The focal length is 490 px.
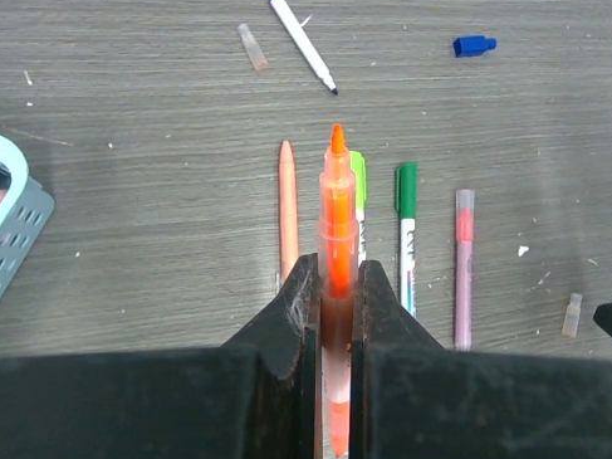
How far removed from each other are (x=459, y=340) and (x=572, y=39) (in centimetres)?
27.5

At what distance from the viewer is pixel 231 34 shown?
0.350 metres

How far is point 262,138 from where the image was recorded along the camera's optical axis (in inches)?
13.62

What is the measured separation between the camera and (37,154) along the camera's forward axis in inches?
12.61

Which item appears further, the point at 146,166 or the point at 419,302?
the point at 419,302

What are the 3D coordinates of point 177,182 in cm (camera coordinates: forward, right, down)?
(33.3, -8.5, -3.1)

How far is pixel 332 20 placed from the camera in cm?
36.4

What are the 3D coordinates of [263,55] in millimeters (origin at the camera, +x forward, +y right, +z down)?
(350, -30, -124)

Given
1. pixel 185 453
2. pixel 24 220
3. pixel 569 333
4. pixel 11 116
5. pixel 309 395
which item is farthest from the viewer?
pixel 569 333

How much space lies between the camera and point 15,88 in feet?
1.056

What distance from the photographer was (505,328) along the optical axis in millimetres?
363

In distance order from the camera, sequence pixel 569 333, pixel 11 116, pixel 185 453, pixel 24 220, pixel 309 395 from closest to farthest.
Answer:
pixel 185 453
pixel 309 395
pixel 24 220
pixel 11 116
pixel 569 333

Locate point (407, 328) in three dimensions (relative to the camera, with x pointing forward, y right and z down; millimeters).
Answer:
(91, 19, 18)

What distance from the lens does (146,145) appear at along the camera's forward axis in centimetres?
33.2

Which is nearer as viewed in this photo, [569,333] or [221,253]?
[221,253]

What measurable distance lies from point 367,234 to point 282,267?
66 millimetres

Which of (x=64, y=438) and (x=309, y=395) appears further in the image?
(x=309, y=395)

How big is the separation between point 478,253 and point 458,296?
0.038 meters

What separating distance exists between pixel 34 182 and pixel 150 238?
8.2cm

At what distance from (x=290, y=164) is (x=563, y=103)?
0.239 meters

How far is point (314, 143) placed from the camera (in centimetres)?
35.2

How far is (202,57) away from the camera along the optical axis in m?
0.345

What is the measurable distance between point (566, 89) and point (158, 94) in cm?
32.5
